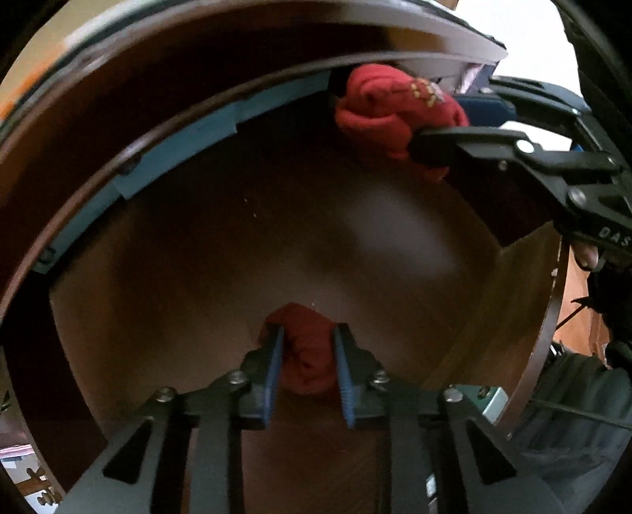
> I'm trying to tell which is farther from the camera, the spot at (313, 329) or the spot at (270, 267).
The spot at (270, 267)
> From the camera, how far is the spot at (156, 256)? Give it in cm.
16.7 cm
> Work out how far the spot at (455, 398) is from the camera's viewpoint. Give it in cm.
6.1 cm
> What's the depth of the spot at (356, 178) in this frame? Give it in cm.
20.7 cm
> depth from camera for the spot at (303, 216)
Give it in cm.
19.1 cm
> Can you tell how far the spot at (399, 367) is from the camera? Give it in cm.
16.3 cm
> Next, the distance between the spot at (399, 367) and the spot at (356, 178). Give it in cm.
16.4 cm
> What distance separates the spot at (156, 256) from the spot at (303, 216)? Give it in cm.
12.5 cm
